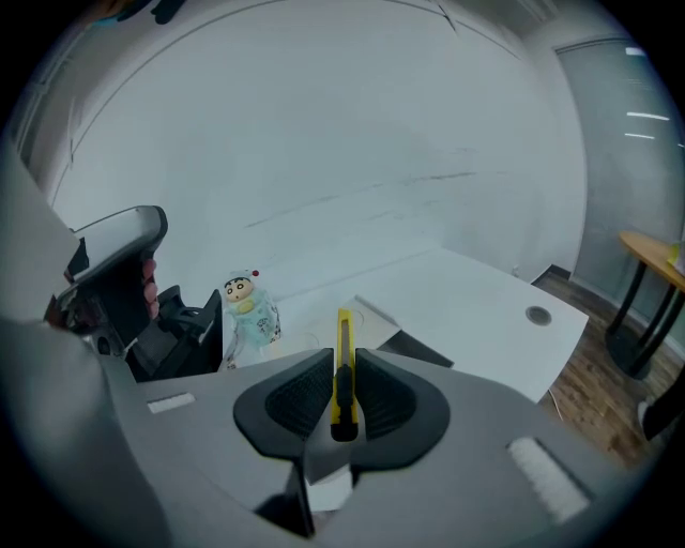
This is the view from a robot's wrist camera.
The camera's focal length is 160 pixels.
Of the cream box at [375, 318] and point [313, 282], which has the smaller depth?
A) point [313, 282] B) the cream box at [375, 318]
B
Of the cartoon doll at [249, 311] and point [268, 168], which has the smaller depth?
A) point [268, 168] B) the cartoon doll at [249, 311]
B
Of point [363, 270] and point [343, 385], which has the smaller depth?
A) point [363, 270] B) point [343, 385]
B
Of point [233, 241] and point [476, 280], which has the smaller depth?
A) point [476, 280] B) point [233, 241]
A
Q: distance between the cream box at [375, 318] and the cartoon doll at [249, 311]?
A) 15.0 centimeters B) 71.8 centimeters C) 42.6 centimeters D) 25.2 centimeters
D
